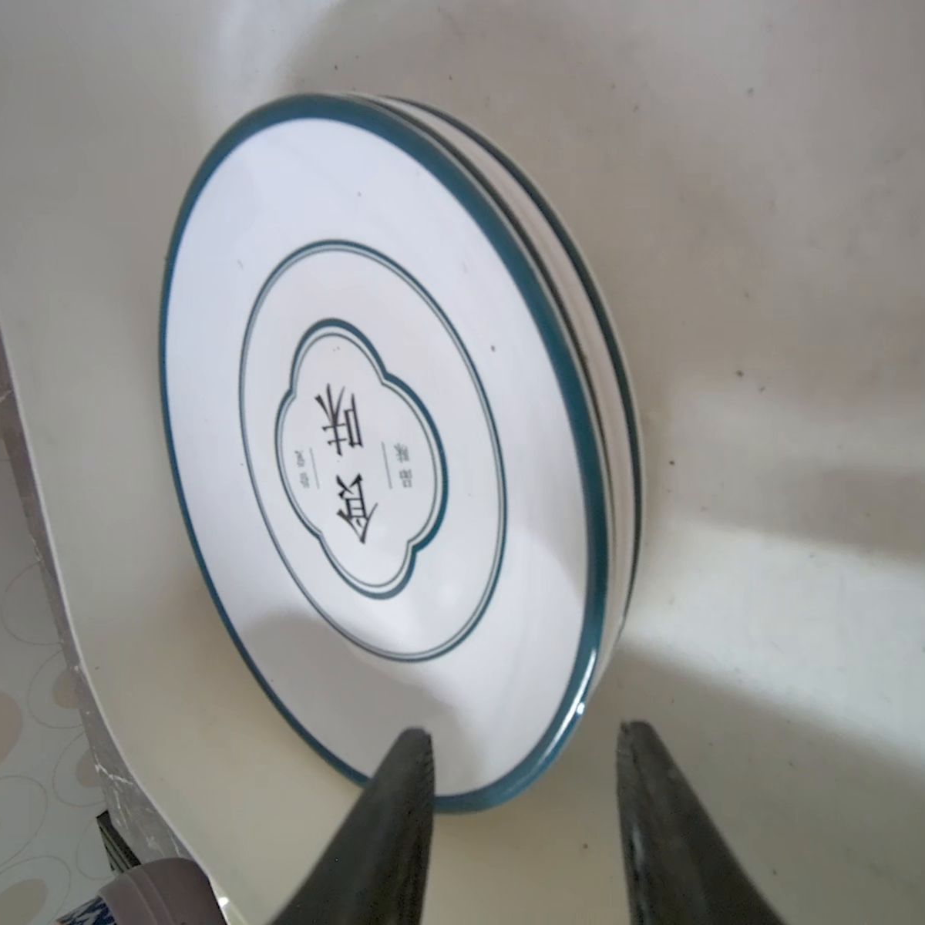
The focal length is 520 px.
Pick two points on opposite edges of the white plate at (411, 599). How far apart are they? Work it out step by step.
Actual size ≈ 16.8 cm
Edges: (280, 101), (492, 804)
Size in the image = √((492 - 280)² + (804 - 101)²) = 734 px
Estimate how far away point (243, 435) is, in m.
0.185
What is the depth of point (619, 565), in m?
0.105
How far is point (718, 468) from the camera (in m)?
0.114
